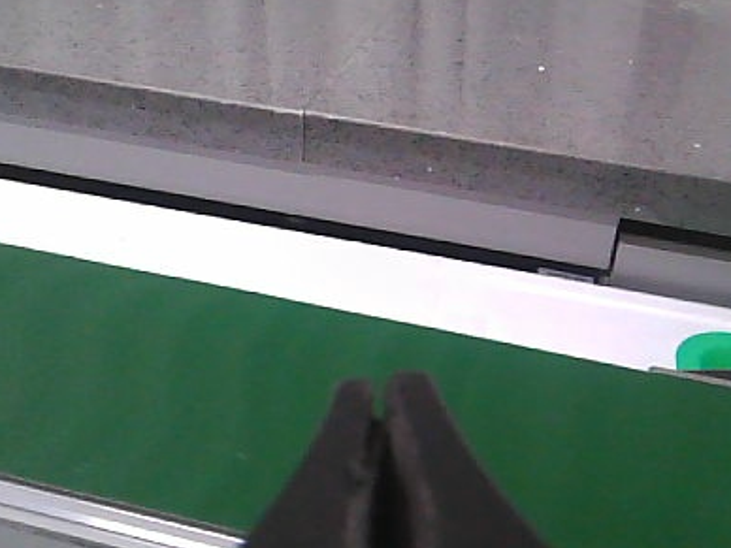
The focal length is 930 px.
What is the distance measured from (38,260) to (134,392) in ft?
0.41

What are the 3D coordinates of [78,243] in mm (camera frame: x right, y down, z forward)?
(-198, -21, 644)

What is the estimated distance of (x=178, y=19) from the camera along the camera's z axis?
77.9cm

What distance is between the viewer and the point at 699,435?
41.2cm

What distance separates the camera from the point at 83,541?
14.49 inches

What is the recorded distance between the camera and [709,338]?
541 millimetres

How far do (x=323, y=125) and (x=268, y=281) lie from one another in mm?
112

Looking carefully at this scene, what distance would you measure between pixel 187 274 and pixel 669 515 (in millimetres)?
357

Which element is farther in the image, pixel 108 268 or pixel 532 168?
pixel 532 168

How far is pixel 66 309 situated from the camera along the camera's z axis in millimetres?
459

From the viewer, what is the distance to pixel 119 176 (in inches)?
27.41

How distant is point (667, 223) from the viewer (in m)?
0.61

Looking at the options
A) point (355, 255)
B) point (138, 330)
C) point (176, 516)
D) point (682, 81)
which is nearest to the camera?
point (176, 516)

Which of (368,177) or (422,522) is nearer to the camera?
(422,522)

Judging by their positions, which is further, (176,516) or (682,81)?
(682,81)

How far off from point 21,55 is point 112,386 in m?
0.37

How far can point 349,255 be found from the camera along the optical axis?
656mm

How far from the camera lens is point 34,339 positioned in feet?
1.44

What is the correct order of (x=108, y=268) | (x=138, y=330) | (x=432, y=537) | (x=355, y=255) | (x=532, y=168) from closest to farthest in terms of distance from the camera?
(x=432, y=537) < (x=138, y=330) < (x=108, y=268) < (x=532, y=168) < (x=355, y=255)

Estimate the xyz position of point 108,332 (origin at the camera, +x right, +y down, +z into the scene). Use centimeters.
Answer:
(-12.2, 2.7, 44.6)

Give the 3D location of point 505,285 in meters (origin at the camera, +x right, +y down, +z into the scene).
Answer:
(0.096, 0.008, 0.637)

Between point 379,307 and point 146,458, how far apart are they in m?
0.25

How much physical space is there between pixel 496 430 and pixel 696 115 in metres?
0.38
